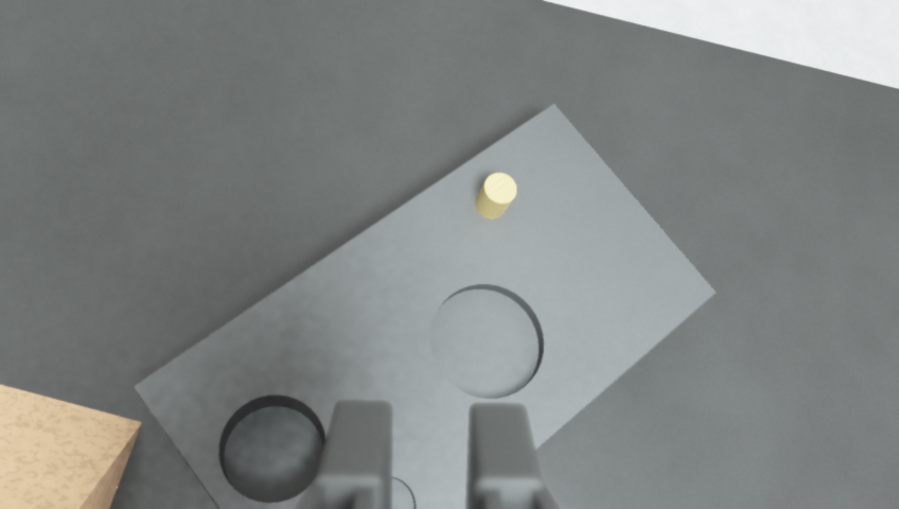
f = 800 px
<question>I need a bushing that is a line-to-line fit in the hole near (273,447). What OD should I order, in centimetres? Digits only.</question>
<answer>3</answer>
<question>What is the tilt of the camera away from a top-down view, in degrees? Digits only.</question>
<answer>22</answer>
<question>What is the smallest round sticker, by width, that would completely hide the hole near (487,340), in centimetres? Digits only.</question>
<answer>4</answer>
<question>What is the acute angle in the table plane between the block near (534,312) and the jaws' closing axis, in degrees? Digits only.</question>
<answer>40</answer>
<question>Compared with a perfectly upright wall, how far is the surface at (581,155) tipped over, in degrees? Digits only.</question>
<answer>90</answer>
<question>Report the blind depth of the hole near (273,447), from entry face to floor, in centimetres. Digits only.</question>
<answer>2</answer>
